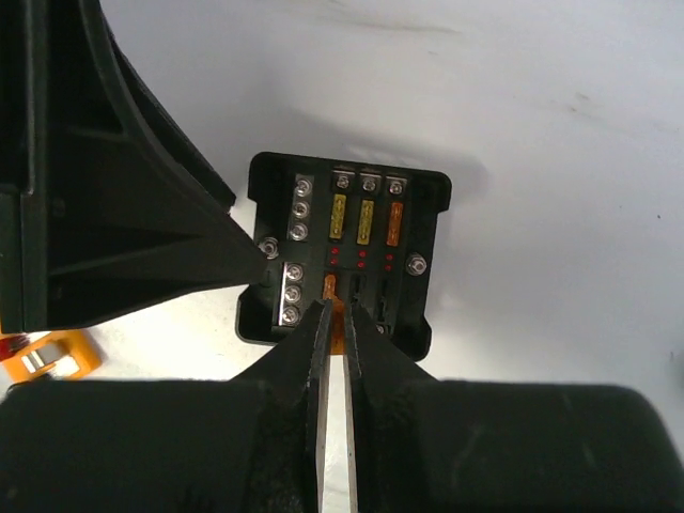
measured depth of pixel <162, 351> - 22.3cm.
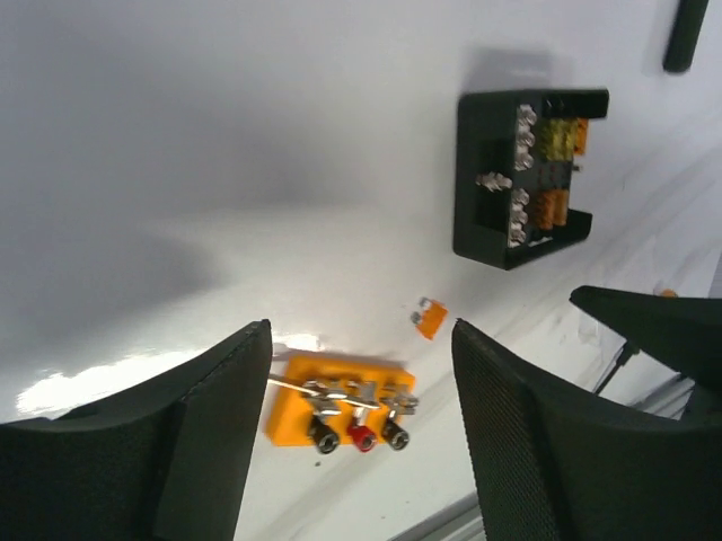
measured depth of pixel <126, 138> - 13.6cm.
